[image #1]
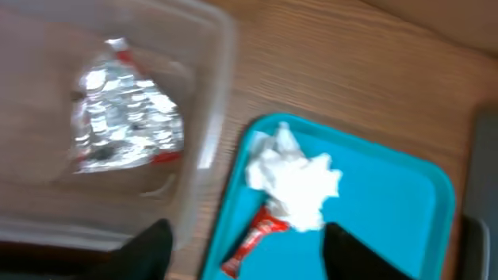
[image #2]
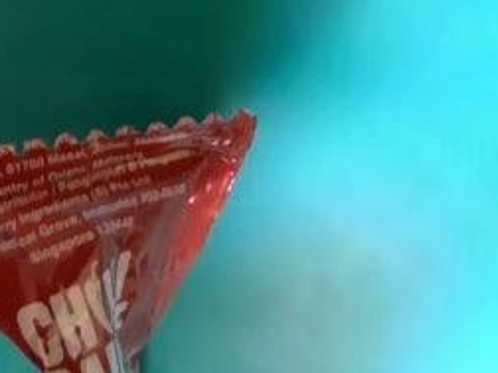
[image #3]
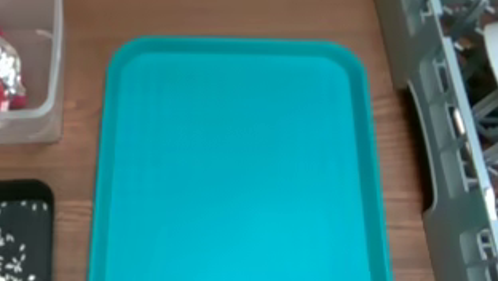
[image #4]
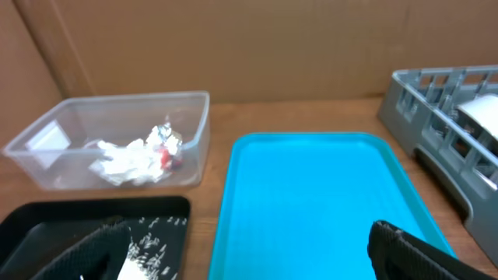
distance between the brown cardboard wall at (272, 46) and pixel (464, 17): 0.434 m
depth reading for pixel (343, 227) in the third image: 0.575 m
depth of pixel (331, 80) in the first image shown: 0.328 m
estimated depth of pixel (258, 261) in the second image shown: 0.092 m
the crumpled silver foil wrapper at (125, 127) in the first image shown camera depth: 0.244 m
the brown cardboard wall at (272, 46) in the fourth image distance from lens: 0.610 m
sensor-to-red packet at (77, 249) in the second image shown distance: 0.062 m
